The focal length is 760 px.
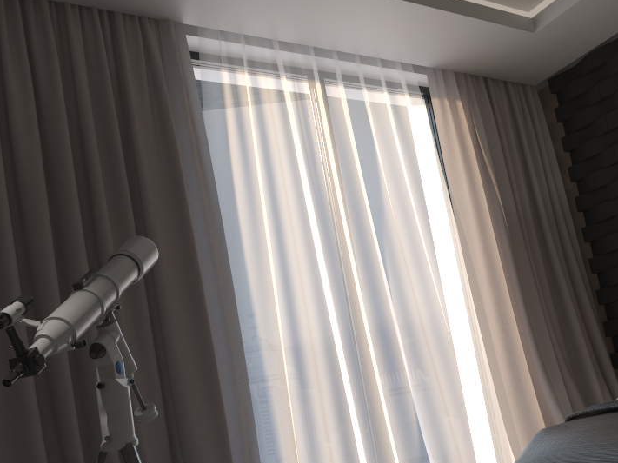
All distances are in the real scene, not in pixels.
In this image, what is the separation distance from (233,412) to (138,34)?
1639 millimetres

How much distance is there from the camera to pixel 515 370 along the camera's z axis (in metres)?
4.08

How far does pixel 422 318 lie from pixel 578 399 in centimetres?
108

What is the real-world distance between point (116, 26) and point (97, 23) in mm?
84

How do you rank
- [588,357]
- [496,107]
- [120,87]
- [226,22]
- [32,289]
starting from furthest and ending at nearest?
[496,107], [588,357], [226,22], [120,87], [32,289]

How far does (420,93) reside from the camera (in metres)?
4.33

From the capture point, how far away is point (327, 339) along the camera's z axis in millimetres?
3532

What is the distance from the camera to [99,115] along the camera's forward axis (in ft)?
10.6

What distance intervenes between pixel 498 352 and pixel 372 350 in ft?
2.92

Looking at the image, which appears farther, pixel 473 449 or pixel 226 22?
pixel 473 449

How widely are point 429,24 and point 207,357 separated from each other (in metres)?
2.01

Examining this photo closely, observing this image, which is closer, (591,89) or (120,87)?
(120,87)

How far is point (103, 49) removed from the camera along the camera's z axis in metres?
3.29

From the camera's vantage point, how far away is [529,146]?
476 cm

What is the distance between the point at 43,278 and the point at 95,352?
706mm

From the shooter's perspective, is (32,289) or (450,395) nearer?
(32,289)

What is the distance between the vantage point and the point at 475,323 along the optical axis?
4.11 metres

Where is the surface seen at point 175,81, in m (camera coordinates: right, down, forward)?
(-0.56, -0.65, 3.44)

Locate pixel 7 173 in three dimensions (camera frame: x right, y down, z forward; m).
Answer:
(-1.10, -0.21, 3.03)

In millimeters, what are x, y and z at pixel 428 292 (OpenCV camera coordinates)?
(627, 319, 3965)

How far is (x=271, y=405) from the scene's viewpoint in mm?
3307

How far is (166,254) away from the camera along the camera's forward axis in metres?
3.13

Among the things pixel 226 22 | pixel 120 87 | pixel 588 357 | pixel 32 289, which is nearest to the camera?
pixel 32 289
